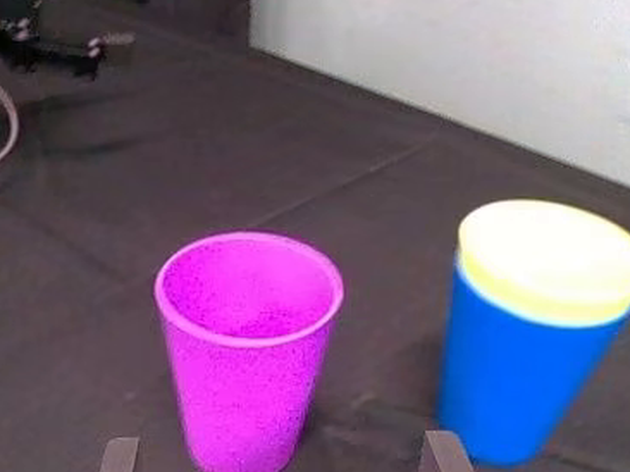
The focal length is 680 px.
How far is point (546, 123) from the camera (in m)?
0.78
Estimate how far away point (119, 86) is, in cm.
61.1
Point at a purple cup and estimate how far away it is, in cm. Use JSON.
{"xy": [250, 300], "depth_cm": 27.4}
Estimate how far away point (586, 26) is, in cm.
70.9
